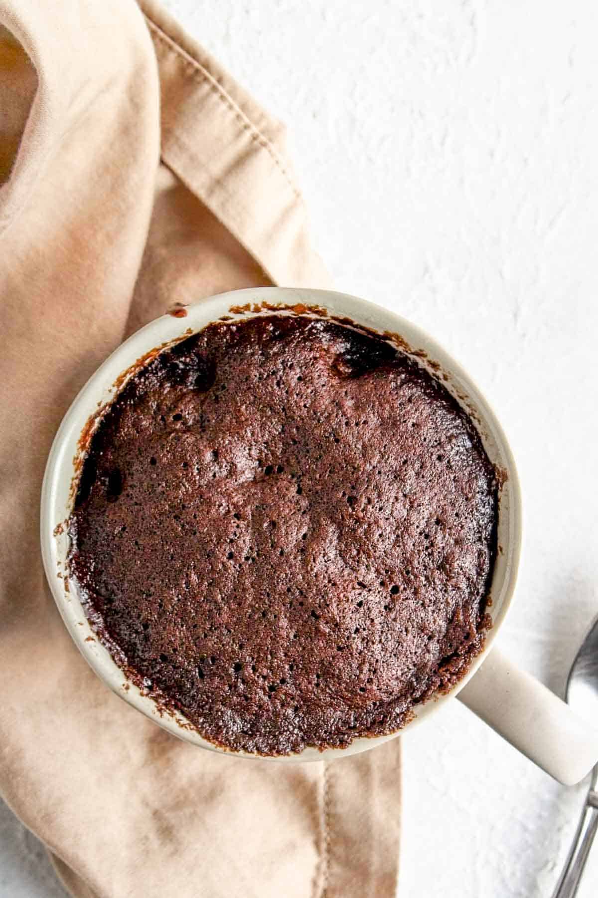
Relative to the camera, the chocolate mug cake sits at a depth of 244 millimeters.
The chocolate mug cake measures 84 millimeters across.
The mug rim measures 93 millimeters across.
